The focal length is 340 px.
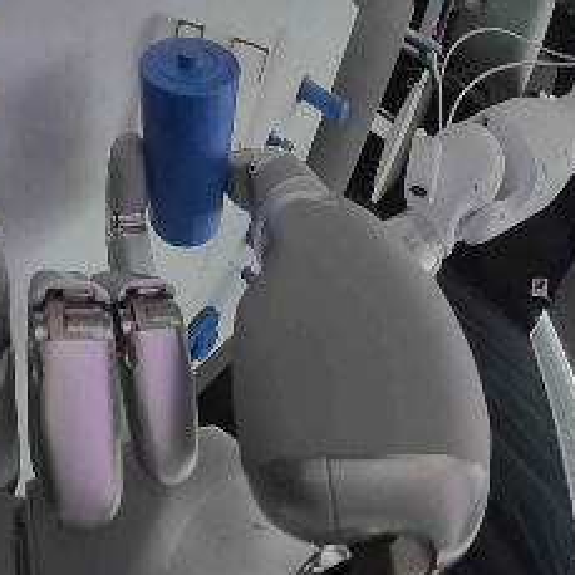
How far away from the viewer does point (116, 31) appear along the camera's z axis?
0.348 feet

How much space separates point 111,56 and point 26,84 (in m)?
0.039

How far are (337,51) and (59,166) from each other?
0.304 meters

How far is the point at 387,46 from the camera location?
1.722ft

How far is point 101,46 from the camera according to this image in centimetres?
10.4

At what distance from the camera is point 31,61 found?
0.081 meters

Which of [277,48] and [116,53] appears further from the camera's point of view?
[277,48]

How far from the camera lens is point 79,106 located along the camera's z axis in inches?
4.28

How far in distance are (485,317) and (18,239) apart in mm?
2982

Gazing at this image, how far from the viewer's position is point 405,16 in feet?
1.799

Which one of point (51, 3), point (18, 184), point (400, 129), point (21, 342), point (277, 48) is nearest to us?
point (51, 3)

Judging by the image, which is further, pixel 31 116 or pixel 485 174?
pixel 485 174

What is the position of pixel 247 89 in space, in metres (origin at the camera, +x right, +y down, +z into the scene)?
(-0.020, -0.091, 0.180)

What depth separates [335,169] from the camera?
1.830 ft

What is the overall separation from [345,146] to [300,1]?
0.349 meters

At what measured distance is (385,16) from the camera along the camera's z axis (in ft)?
1.430

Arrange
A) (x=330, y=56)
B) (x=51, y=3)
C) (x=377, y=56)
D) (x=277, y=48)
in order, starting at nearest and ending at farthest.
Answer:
(x=51, y=3), (x=277, y=48), (x=330, y=56), (x=377, y=56)

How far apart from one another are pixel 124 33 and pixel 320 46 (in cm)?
21.5

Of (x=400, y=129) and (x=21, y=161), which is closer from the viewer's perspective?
(x=21, y=161)

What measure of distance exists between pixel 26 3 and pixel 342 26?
0.311 metres

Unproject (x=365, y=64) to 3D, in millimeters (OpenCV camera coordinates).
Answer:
(123, -251, 446)

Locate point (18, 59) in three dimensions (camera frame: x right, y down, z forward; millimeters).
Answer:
(-87, -61, 76)

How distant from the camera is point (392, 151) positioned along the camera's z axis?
1.444 meters
